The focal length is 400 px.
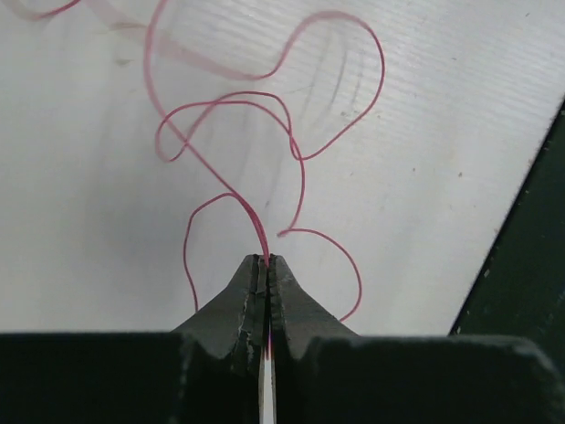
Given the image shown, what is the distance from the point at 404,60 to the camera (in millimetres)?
204

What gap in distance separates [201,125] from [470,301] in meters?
0.205

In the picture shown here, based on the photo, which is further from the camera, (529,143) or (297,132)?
(529,143)

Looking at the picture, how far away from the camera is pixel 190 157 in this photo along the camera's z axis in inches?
8.08

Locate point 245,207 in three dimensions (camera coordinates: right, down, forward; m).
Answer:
(-0.021, -0.002, 0.219)

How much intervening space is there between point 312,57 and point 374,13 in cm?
3.6

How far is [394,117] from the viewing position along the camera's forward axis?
21.4cm

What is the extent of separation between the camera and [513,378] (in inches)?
1.23

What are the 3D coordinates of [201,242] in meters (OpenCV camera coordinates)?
(-0.046, 0.017, 0.222)

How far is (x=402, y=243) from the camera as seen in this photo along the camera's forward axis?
241 mm

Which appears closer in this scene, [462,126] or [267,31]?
[267,31]

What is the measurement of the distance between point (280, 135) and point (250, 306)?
0.430 feet

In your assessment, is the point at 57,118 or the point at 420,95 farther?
the point at 420,95

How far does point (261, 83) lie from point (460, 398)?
187 millimetres

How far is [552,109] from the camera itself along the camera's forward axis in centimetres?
22.5

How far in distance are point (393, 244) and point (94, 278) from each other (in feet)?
0.575

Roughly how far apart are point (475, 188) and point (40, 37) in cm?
24.0

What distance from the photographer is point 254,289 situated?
0.105 metres

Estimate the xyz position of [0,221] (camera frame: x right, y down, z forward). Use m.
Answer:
(-0.148, 0.005, 0.202)

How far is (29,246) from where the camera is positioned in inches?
8.23

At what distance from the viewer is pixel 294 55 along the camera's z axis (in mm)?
196
